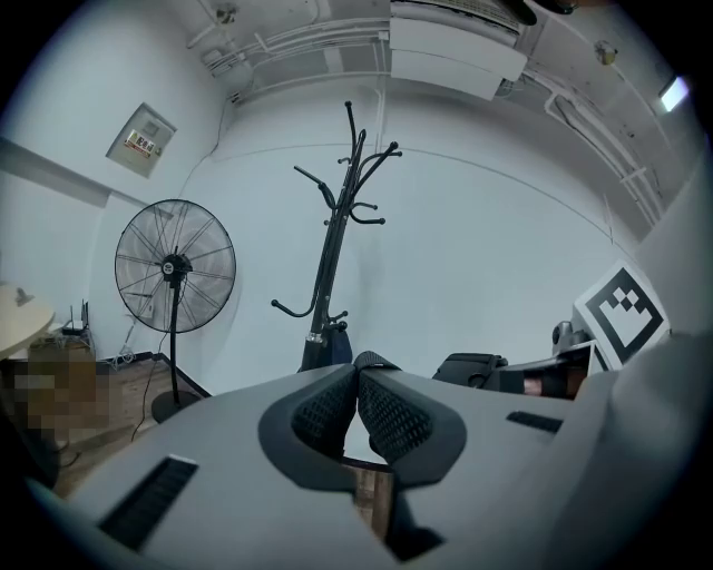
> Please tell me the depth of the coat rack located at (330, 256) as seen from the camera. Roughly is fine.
50 centimeters
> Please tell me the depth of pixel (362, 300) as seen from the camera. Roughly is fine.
92 centimeters
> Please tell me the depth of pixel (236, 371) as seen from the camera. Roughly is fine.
98 centimeters
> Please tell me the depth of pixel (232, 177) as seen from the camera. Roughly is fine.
118 centimeters
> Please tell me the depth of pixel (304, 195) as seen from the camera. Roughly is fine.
105 centimeters
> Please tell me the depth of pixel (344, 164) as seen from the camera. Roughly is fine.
105 centimeters
